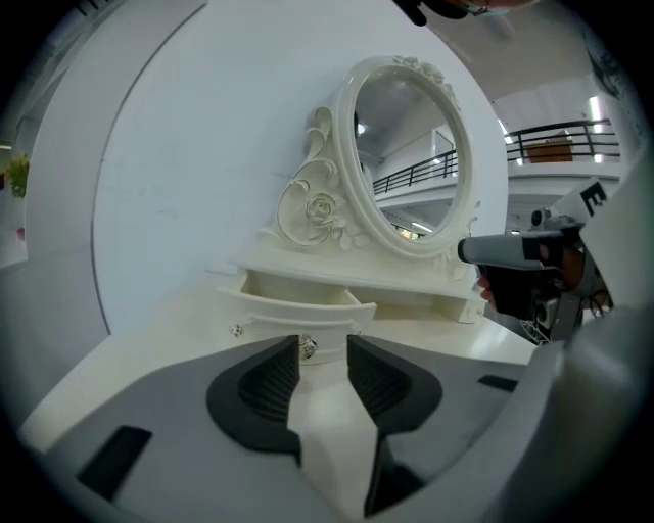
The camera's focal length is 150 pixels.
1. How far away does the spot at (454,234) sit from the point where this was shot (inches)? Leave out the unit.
16.1
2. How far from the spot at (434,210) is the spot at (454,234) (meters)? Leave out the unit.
4.308
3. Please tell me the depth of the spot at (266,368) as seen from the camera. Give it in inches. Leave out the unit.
2.8
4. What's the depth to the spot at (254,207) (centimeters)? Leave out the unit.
31.7
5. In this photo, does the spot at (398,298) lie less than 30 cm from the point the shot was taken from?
No
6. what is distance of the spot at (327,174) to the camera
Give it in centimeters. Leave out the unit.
28.7
